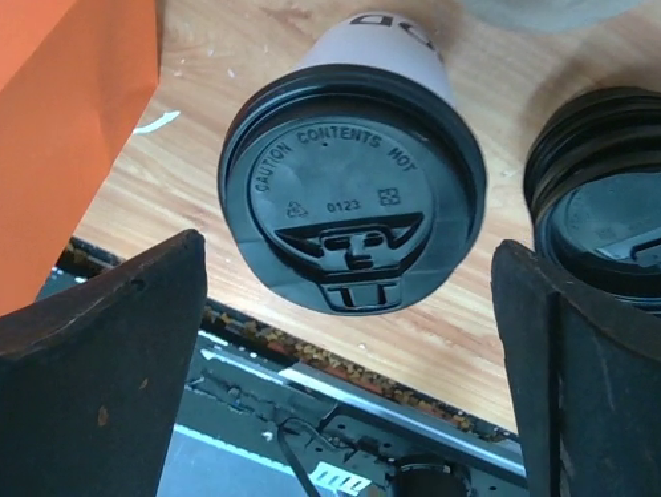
In this image, is the black lid at (349, 164) narrower than 61 mm?
a. No
b. Yes
a
The black lid at (349, 164) is how far from the camera?
a. 90 mm
b. 173 mm
c. 643 mm
d. 334 mm
b
